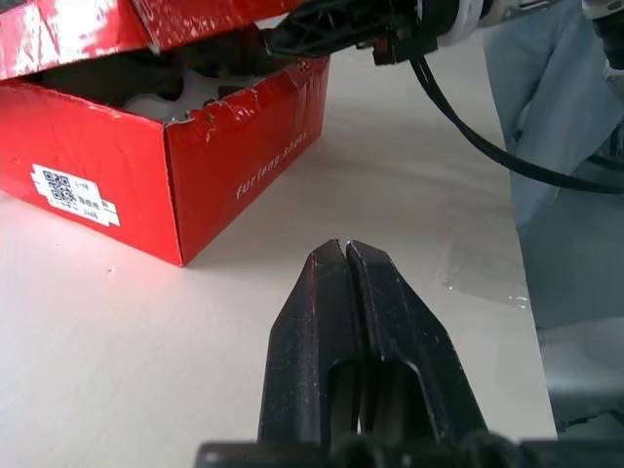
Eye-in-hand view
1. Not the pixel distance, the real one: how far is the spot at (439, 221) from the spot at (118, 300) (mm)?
195 mm
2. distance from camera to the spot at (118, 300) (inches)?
7.2 in
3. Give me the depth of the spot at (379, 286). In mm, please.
71 mm
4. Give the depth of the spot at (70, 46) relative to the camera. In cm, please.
15.0 cm
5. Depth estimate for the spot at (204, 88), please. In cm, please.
25.2 cm
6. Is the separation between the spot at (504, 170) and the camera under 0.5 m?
Yes
